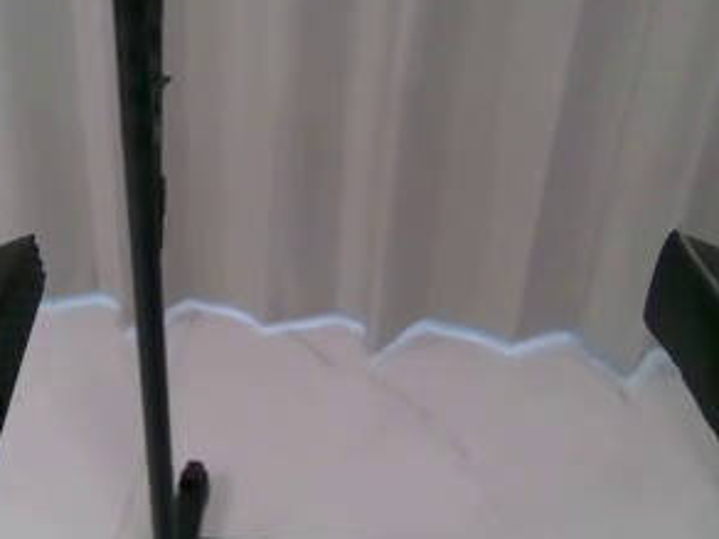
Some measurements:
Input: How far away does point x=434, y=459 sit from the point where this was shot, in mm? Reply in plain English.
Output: The distance between the lens and point x=434, y=459 is 1140 millimetres.
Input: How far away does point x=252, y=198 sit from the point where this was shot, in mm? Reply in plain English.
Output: The distance between the lens and point x=252, y=198 is 1272 millimetres.
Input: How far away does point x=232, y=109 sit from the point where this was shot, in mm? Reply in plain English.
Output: The distance between the lens and point x=232, y=109 is 1212 millimetres.
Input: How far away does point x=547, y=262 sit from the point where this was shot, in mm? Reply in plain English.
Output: The distance between the lens and point x=547, y=262 is 1323 millimetres.
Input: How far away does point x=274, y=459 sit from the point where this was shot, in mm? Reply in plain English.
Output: The distance between the lens and point x=274, y=459 is 1104 millimetres.
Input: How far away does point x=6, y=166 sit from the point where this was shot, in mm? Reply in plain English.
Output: The distance between the lens and point x=6, y=166 is 1233 millimetres.
